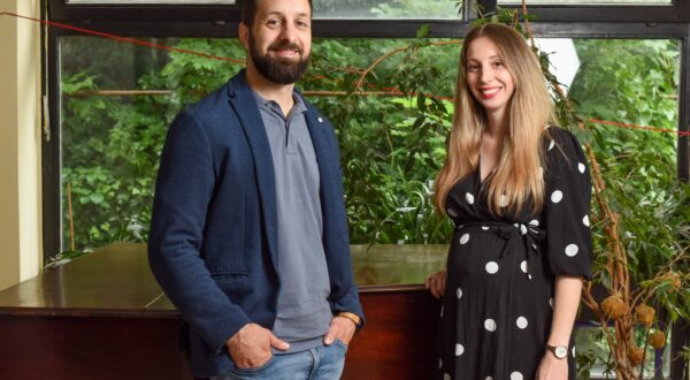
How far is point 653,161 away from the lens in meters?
3.63

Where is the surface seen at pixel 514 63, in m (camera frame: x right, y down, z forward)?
(0.38, -0.28, 2.40)

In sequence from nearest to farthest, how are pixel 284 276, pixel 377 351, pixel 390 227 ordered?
pixel 284 276
pixel 377 351
pixel 390 227

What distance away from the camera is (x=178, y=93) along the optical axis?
5.09 meters

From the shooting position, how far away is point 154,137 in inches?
201

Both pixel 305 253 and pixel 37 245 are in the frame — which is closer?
pixel 305 253

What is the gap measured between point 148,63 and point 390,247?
1880mm

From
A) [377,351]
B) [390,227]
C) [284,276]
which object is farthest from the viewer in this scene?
[390,227]

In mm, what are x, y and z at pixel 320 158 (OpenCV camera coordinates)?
(-52, -67, 2250)

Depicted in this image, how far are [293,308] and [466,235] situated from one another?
49 centimetres

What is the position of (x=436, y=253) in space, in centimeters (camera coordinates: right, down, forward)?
(30, 21, 348)

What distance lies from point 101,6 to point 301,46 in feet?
9.32

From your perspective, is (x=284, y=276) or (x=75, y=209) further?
(x=75, y=209)

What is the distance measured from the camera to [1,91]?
4.65 m

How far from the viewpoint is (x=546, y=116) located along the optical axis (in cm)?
240

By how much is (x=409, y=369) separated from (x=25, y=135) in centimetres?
265

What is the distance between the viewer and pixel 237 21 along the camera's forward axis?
4.77 m

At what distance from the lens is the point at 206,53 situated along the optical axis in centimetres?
502

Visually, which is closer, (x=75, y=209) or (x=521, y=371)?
(x=521, y=371)

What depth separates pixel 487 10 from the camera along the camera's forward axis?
470 cm

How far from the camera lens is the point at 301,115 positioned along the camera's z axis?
2.28 metres

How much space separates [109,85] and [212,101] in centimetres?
300

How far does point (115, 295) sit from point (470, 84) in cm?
104
